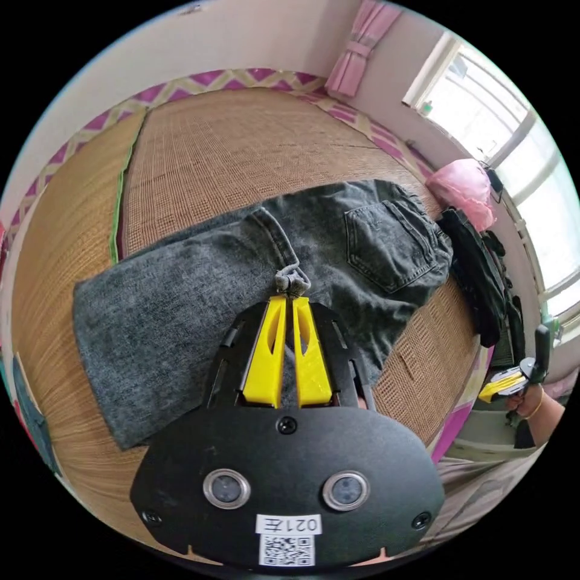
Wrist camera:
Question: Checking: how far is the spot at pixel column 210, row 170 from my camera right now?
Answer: 38.8 centimetres.

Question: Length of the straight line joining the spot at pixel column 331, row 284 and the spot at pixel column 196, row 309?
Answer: 24.1 centimetres.

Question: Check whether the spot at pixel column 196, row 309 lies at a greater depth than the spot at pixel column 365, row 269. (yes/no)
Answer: No.

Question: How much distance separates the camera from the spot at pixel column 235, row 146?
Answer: 44.7 centimetres.

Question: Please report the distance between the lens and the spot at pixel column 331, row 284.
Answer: 31.3 centimetres.

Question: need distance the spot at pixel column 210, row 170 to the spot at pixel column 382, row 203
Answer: 50.4 centimetres.

